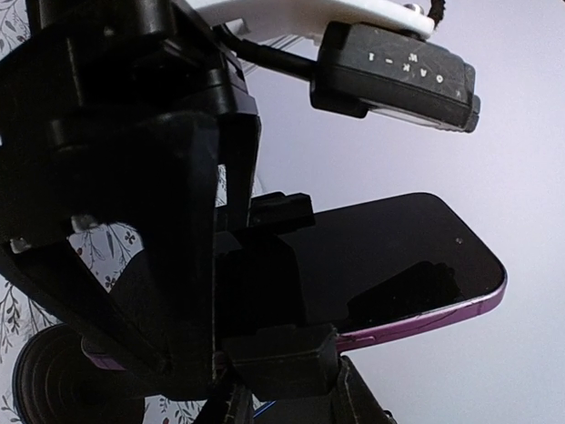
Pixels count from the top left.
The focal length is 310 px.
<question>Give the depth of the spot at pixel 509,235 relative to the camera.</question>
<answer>approx. 0.489 m</answer>
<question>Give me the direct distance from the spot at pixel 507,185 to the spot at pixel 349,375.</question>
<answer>approx. 0.608 m</answer>
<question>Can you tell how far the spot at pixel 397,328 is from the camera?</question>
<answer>approx. 0.077 m</answer>
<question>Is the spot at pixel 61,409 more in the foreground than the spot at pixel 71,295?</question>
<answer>no</answer>
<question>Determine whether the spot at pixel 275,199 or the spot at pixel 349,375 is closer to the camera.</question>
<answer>the spot at pixel 349,375</answer>
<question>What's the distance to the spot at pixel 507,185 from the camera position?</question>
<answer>approx. 0.500 m</answer>
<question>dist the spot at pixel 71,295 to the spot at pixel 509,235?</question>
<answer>approx. 0.650 m</answer>
